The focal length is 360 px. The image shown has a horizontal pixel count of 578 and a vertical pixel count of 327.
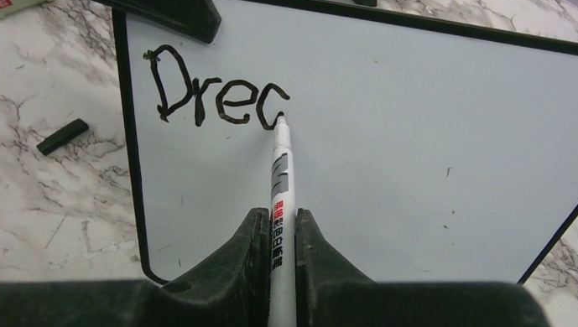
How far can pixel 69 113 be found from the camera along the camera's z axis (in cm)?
32.3

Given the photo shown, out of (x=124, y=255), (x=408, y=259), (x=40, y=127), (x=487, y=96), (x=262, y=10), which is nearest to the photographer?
(x=262, y=10)

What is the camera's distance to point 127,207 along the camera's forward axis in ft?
0.996

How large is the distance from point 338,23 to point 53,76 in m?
0.286

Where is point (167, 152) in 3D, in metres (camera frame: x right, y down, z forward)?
(-0.068, -0.006, 0.206)

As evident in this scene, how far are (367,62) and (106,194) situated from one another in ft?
0.788

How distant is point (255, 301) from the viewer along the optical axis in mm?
90

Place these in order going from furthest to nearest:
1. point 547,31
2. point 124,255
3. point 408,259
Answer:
point 547,31, point 124,255, point 408,259

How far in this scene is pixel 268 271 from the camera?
11.2 cm

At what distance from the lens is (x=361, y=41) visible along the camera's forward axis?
176mm

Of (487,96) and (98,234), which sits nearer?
(487,96)

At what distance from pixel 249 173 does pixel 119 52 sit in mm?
92

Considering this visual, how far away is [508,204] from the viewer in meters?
0.238

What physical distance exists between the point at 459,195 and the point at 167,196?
18.5 centimetres

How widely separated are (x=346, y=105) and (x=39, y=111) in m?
0.278

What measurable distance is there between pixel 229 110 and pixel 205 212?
7.3 cm

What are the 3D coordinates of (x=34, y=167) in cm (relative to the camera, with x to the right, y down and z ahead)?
(-21.0, 0.3, 30.2)

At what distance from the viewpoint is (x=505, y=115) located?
0.661 feet

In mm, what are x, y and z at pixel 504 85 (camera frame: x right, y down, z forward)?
(116, -42, 192)

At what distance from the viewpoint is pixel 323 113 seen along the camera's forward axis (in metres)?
0.195

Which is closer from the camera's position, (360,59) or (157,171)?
(360,59)

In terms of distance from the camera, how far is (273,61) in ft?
0.588
